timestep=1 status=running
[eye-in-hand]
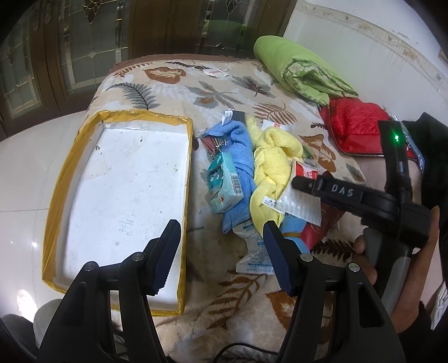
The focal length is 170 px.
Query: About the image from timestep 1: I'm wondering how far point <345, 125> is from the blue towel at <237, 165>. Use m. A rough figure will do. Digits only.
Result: 0.40
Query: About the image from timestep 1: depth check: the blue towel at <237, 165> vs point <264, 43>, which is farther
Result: point <264, 43>
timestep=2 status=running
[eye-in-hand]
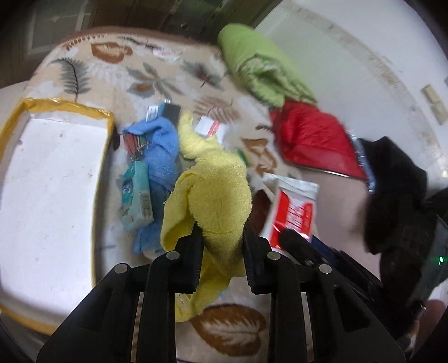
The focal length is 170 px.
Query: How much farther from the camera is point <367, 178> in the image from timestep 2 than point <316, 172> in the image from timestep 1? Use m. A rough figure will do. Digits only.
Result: 0.14
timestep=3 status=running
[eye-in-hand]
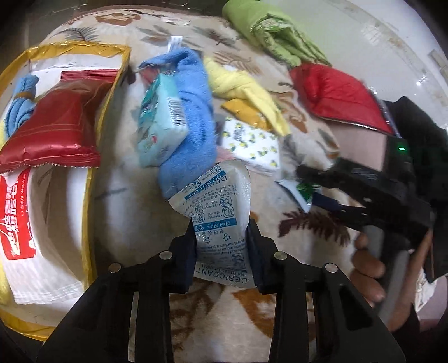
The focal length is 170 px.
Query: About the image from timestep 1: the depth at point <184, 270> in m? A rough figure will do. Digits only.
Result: 0.16
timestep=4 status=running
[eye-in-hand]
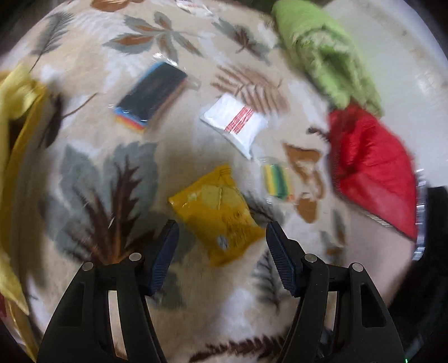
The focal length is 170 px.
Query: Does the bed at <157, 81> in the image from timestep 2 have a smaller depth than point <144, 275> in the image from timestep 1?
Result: no
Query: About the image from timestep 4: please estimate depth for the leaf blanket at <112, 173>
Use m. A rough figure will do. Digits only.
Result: 0.12
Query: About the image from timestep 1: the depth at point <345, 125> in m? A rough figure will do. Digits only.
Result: 0.39
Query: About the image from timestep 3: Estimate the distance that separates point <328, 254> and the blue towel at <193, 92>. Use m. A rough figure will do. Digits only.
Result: 0.28
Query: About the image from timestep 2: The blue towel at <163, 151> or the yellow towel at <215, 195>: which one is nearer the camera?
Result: yellow towel
